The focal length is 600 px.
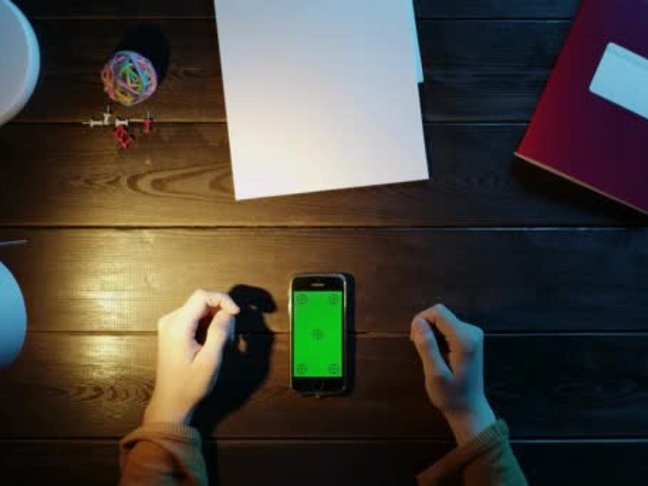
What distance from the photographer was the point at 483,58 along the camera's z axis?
87cm

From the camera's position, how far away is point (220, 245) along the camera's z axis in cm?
83

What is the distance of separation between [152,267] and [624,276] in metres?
0.66

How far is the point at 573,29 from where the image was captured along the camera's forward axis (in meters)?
0.86

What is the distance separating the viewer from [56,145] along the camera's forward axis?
2.70 feet

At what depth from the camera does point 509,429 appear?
850 mm

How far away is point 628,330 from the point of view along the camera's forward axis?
34.1 inches

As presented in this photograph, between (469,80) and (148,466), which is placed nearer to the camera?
(148,466)

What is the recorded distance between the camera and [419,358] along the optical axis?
85 centimetres

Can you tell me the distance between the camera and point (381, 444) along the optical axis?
2.76 ft

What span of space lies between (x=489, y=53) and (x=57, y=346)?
737mm

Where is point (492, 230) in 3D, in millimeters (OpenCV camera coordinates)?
(237, -17, 858)

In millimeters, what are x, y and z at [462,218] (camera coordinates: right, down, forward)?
(194, -35, 854)

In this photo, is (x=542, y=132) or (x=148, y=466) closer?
(x=148, y=466)

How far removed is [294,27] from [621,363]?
0.66 metres

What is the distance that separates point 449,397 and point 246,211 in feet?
1.21

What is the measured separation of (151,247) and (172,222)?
46 millimetres

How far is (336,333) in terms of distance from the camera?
2.71 feet

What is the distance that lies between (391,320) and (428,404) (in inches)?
5.0

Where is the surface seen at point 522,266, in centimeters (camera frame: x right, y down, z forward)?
(28, 3, 86)
